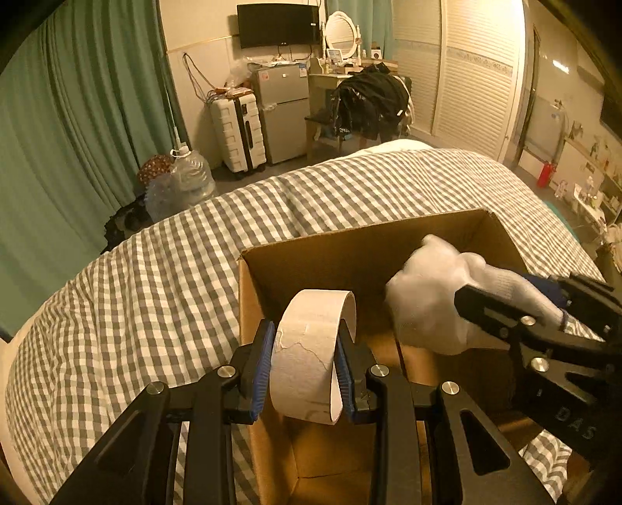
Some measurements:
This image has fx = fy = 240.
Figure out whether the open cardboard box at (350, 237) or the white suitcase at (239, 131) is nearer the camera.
the open cardboard box
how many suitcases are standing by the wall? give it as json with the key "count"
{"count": 1}
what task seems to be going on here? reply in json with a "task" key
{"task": "moving a white roll into or out of an open cardboard box with a gripper"}
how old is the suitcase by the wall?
can't tell from the photo
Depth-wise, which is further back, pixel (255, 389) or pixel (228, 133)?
pixel (228, 133)
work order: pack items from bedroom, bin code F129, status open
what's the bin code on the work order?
the bin code is F129.
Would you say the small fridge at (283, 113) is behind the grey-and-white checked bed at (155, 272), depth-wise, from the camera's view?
yep
